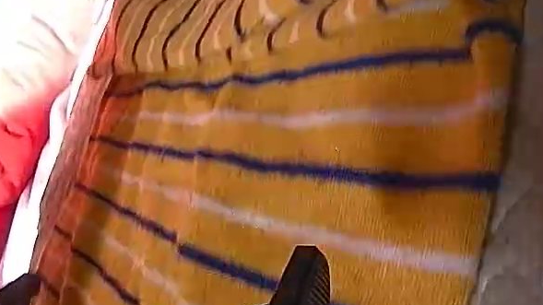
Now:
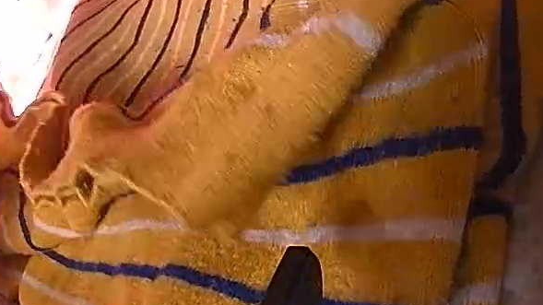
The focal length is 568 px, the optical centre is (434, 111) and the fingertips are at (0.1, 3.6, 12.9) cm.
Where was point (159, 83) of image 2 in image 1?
out of view
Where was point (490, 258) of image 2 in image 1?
[497, 72]
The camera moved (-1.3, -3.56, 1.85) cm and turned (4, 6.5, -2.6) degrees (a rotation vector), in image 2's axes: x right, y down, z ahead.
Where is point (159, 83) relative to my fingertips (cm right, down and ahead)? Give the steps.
Same point in image 1: out of view, so can't triangulate
Estimated depth ≈ 27.4 cm
Right of the camera ≈ -14.4 cm
Down from the camera ≈ -1.5 cm
Offset = (right, down, depth) - fingertips = (-14.4, -1.5, 27.4) - (0.1, 3.6, 12.9) = (-14.5, -5.1, 14.5) cm
Between the fingers? no
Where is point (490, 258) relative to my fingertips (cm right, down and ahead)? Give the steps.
Same point in image 1: (497, 72)
Lens distortion: small
Without the rotation = (497, 72) rotated by (-4, -6.5, 2.6) degrees = (433, 113)
Shift in y = 113 - 258 = -145 px
Pixels from centre = 113 - 111 = 2 px
Depth = (focal length * move down - pixels from centre * move ahead) / shift = (568 * (-3.56) - 2 * 1.85) / (-145) = (-2022.08 - 3.7) / (-145) = -2025.78 / (-145) = 14.0 cm
Right of the camera = (x - centre x) * depth / focal length = (490 - 434) * 14.0 / 568 = 1.4 cm
Down from the camera = (y - centre y) * depth / focal length = (258 - 111) * 14.0 / 568 = 3.6 cm
Offset = (right, down, depth) - fingertips = (1.4, 3.6, 14.0) - (0.1, 3.6, 12.9) = (1.3, 0.0, 1.1) cm
Between the fingers? maybe
